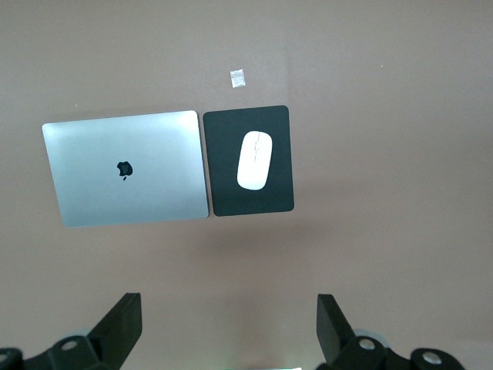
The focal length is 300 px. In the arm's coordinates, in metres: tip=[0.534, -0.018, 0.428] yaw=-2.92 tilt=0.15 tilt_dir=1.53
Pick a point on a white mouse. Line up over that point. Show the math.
White mouse: pixel (254, 162)
Going straight down, the gripper lands at: (252, 168)
Error right in the picture ≈ 0.005 m
Error up in the picture ≈ 0.012 m
Picture right, in the arm's axes = (cos(yaw), sin(yaw)) = (cos(-2.92), sin(-2.92)) = (-0.976, -0.220)
Picture up, in the arm's axes = (-sin(yaw), cos(yaw)) = (0.220, -0.976)
Move = error right · picture right + error up · picture up = 0.005 · (-0.976, -0.220) + 0.012 · (0.220, -0.976) = (-0.002, -0.013) m
Goal = tip + move = (0.534, -0.018) + (-0.002, -0.013) = (0.532, -0.031) m
Length of the move = √((-0.002)² + (-0.013)²) = 0.013 m
Lined up to begin with (within 0.02 m)? 0.013 < 0.02, so yes
